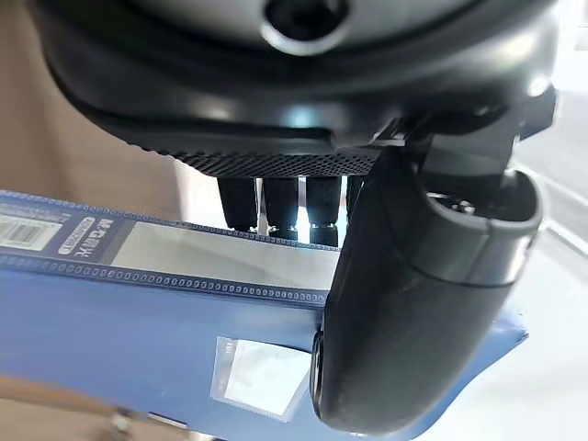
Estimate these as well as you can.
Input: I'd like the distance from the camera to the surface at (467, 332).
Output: 6.4cm.
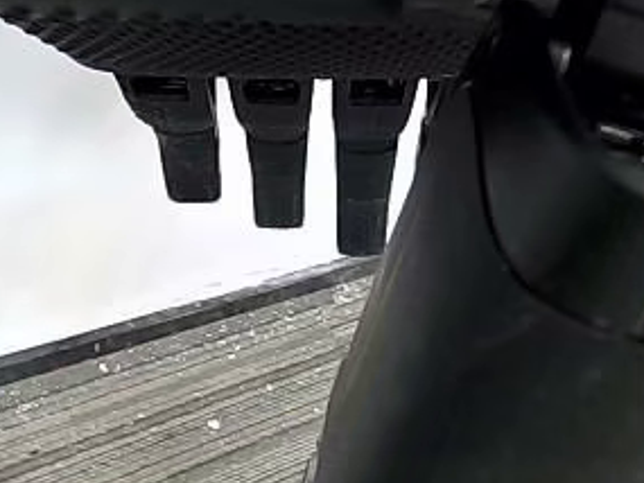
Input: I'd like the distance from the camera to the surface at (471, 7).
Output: 6.2cm.
